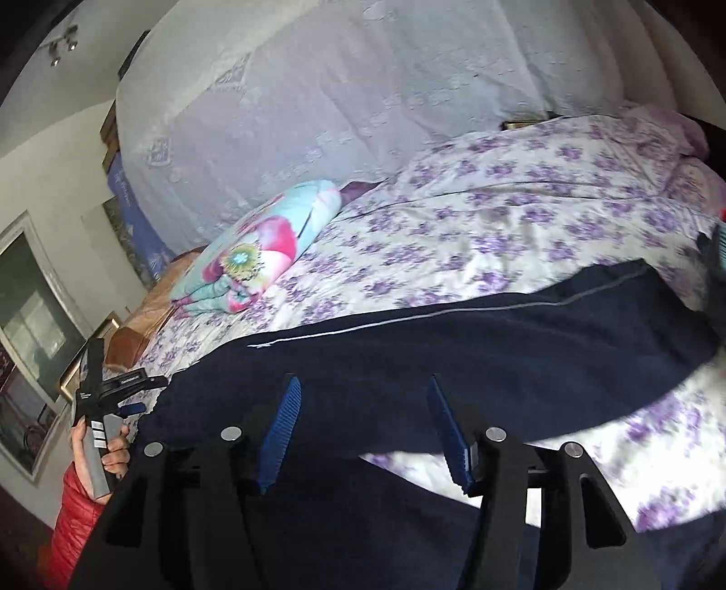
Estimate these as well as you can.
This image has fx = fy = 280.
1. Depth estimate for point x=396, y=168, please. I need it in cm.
Point x=396, y=168 sits about 66 cm away.
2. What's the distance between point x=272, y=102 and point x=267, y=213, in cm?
That's roughly 35 cm.
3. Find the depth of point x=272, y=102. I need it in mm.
I'd say 601 mm.
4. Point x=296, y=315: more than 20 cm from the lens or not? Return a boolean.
True
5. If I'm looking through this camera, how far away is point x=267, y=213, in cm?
63 cm.
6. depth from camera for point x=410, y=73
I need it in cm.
46 cm or so.
